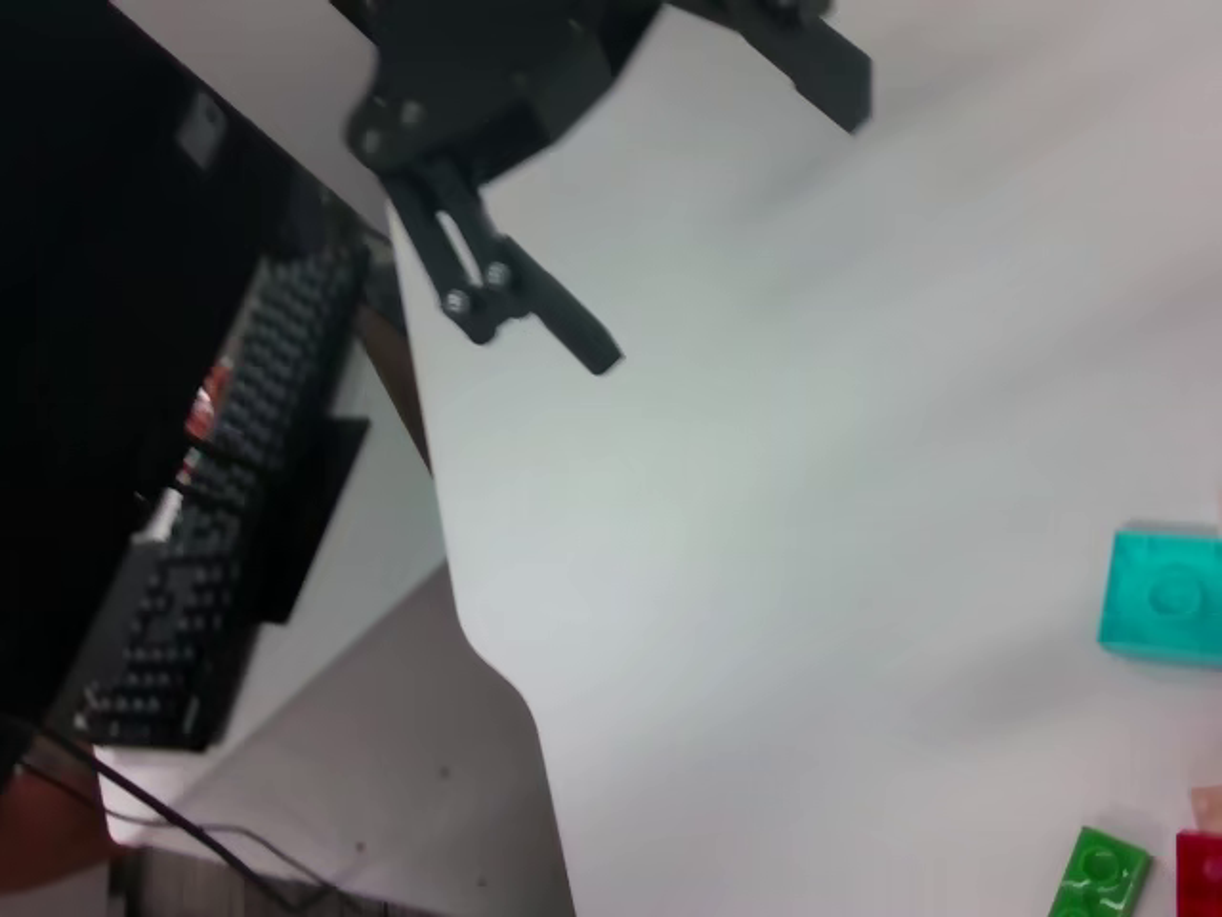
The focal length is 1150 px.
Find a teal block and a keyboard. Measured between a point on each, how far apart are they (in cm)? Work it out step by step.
Teal block: at (1165, 598), depth ≈ 29.7 cm
Keyboard: at (220, 518), depth ≈ 86.7 cm
Difference across the image ≈ 43.8 cm
Depth difference = 86.7 − 29.7 = 57.0 cm
Total distance = √(difference across the image² + depth difference²) = √(43.8² + 57.0²) = 71.9 cm
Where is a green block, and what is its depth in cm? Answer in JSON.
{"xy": [1106, 877], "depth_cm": 27.9}
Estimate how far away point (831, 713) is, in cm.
34.2
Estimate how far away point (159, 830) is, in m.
0.806
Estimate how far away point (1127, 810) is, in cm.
28.8
